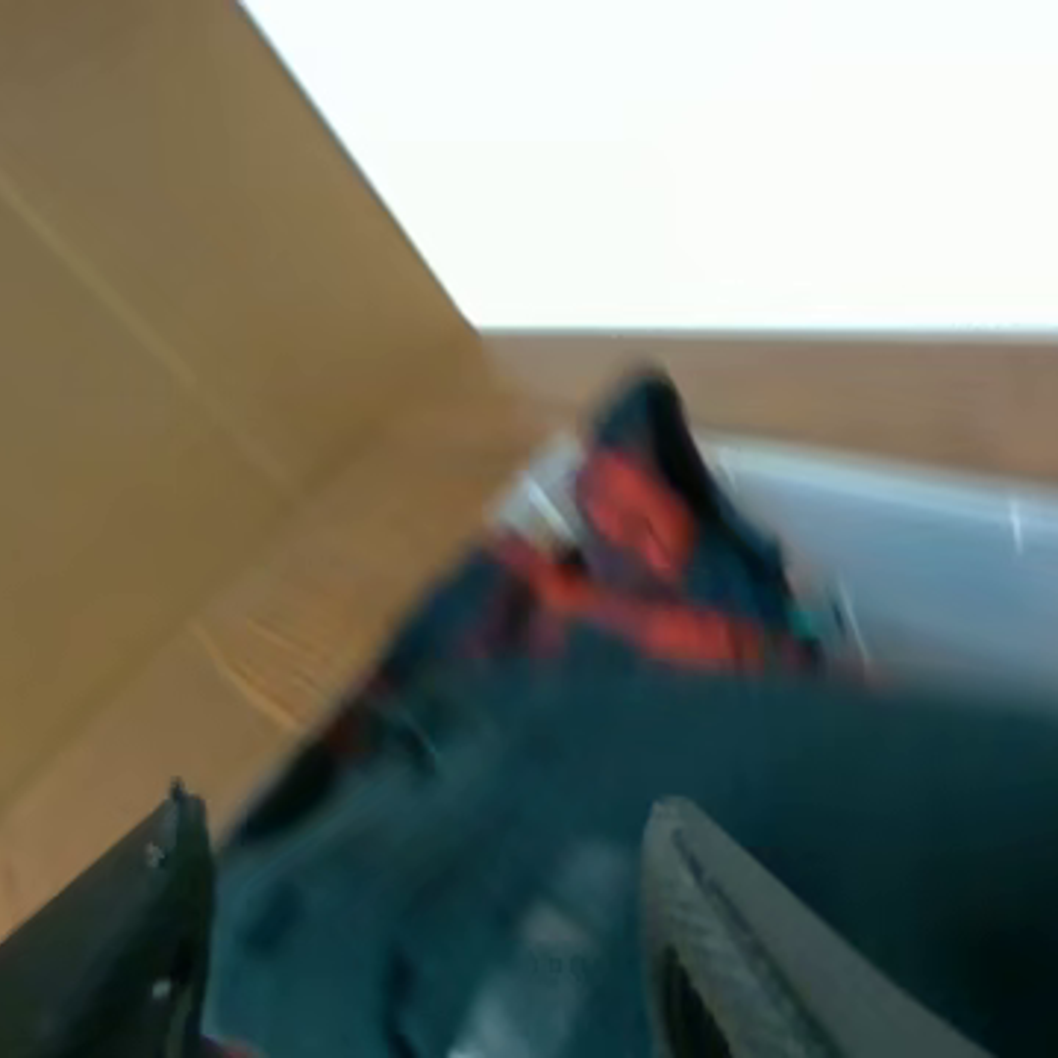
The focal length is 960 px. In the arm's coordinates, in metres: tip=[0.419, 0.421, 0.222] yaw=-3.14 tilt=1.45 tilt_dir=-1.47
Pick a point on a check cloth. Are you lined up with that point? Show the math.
Check cloth: pixel (627, 530)
Where the gripper would land if lowered vertically: below the image
Gap right in the image ≈ 0.004 m
Gap up in the image ≈ 0.160 m
Image right, in the arm's axes = (cos(yaw), sin(yaw)) = (cos(-3.14), sin(-3.14)) = (-1.000, -0.002)
Image up, in the arm's axes = (-sin(yaw), cos(yaw)) = (0.002, -1.000)
Move = gap right × image right + gap up × image up = 0.004 × (-1.000, -0.002) + 0.160 × (0.002, -1.000) = (-0.004, -0.160) m
Target = tip + move = (0.419, 0.421) + (-0.004, -0.160) = (0.415, 0.261) m
Distance to move = √((-0.004)² + (-0.160)²) = 0.160 m
Lined up (within 0.02 m)? 0.160 ≥ 0.02, so no
